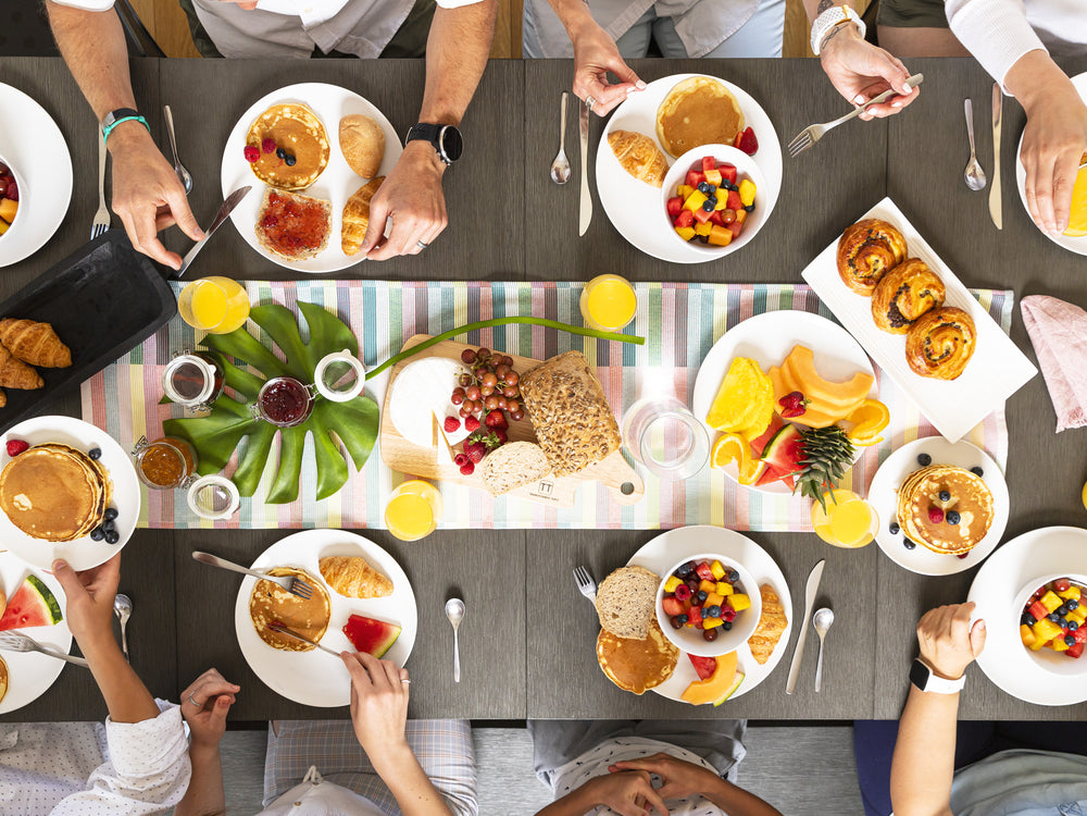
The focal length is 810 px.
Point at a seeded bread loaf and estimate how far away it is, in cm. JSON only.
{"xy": [569, 412], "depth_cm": 108.0}
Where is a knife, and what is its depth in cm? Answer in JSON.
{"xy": [996, 160], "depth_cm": 114.0}
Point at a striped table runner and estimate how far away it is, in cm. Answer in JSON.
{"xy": [616, 372], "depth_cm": 115.6}
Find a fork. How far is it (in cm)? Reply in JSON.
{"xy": [826, 126], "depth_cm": 110.5}
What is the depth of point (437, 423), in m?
1.13
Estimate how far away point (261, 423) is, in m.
1.13
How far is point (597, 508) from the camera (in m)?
1.16
